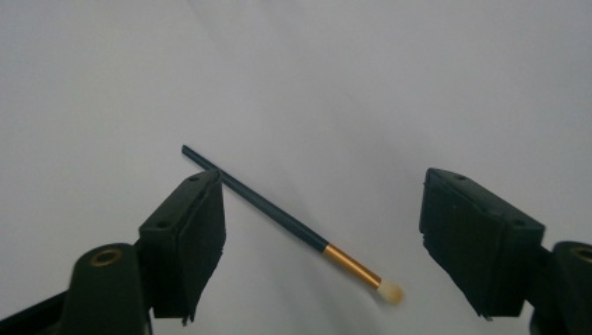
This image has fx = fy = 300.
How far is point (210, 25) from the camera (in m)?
0.230
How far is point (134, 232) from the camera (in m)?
0.178
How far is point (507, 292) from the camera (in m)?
0.068
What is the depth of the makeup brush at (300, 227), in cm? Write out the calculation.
Actual size ≈ 15.6 cm
Edge pixels: (185, 145), (401, 299)
Size in the image = sqrt((401 - 185)^2 + (299 - 145)^2) = 265 px
Distance = focal length * actual size / size in the image = 300 * 15.6 / 265 = 17.7 cm
